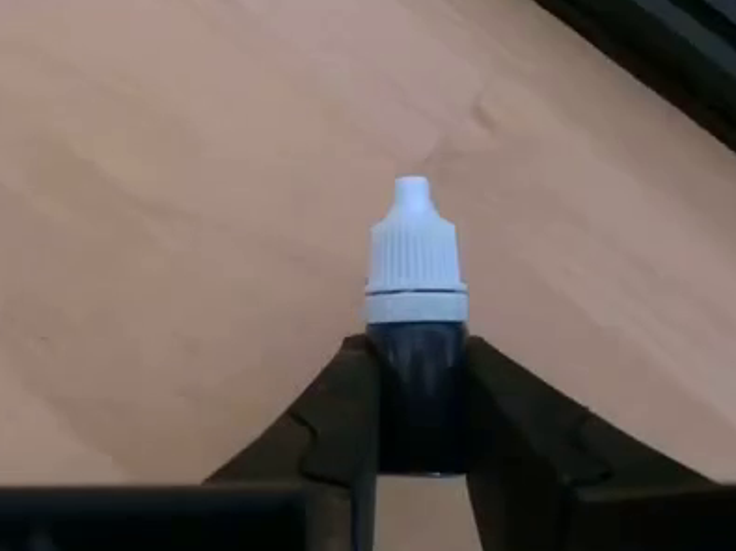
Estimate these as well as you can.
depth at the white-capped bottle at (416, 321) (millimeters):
95
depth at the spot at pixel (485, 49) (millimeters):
157
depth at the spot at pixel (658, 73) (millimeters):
158
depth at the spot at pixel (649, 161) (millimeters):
155
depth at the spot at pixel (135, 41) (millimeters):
147
